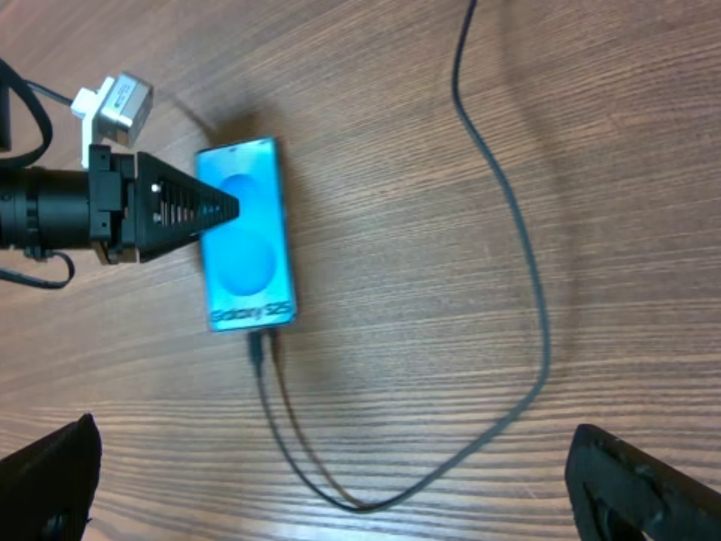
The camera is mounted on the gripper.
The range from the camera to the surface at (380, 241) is 336 mm.
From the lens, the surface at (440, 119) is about 318 mm away.
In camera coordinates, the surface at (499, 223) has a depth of 300 mm.
